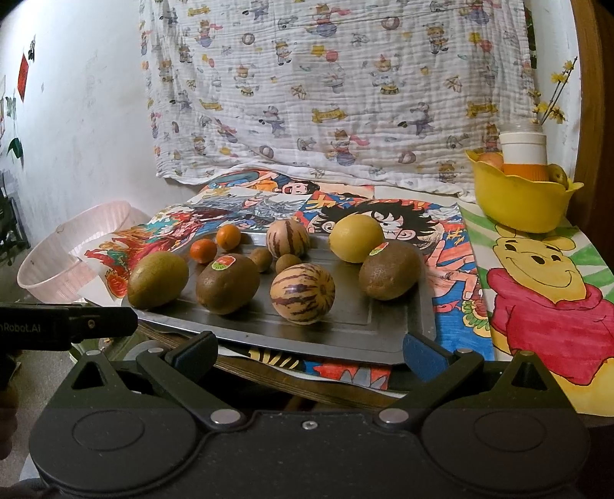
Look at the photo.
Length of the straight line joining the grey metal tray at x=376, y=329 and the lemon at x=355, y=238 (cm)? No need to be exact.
11 cm

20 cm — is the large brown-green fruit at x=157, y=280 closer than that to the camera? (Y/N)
N

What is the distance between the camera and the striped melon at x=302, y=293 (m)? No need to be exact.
0.21 m

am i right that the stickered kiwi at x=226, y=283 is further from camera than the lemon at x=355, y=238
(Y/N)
N

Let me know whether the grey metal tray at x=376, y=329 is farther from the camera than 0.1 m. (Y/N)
Y

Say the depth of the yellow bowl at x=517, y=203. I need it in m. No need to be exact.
0.34 m

